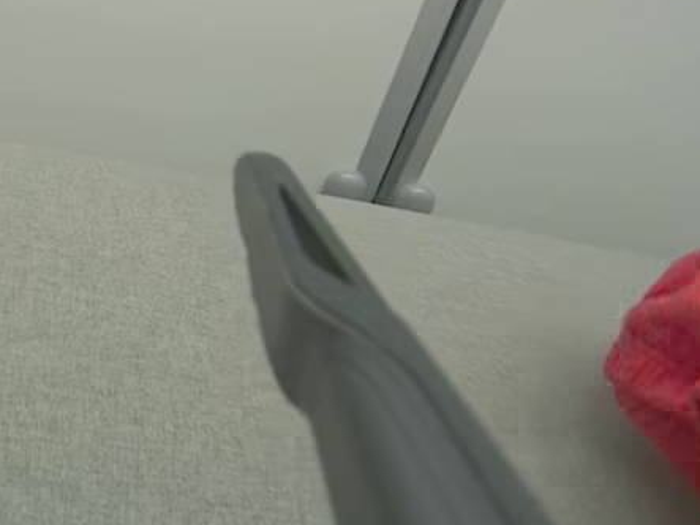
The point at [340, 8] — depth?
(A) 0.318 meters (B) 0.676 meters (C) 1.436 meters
(B) 0.676 meters
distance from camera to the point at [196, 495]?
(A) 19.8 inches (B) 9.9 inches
(B) 9.9 inches
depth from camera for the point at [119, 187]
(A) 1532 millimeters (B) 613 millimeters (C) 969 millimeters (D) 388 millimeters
(D) 388 millimeters
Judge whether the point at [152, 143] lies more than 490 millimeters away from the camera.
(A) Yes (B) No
(A) Yes
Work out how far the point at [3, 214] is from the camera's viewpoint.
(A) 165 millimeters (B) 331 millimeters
(B) 331 millimeters
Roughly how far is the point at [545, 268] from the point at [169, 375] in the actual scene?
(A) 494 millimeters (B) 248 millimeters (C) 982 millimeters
(B) 248 millimeters
